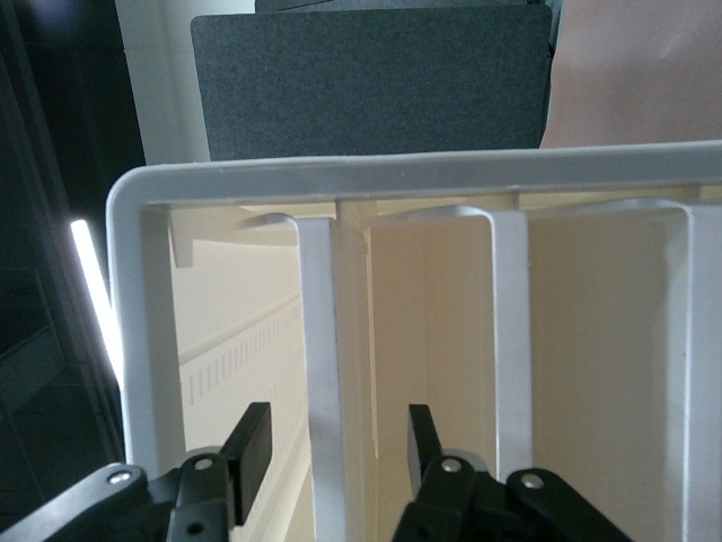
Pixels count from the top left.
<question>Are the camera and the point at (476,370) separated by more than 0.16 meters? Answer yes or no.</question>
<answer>Yes.</answer>
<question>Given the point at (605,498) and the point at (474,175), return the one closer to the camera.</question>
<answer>point at (474,175)</answer>
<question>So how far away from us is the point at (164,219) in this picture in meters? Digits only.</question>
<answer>0.159</answer>
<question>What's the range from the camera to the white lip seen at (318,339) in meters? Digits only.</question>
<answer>0.149</answer>
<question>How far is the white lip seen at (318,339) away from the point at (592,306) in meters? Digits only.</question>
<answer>0.113</answer>
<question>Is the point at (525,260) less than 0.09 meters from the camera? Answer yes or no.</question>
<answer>No.</answer>
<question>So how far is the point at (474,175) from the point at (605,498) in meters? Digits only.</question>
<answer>0.159</answer>
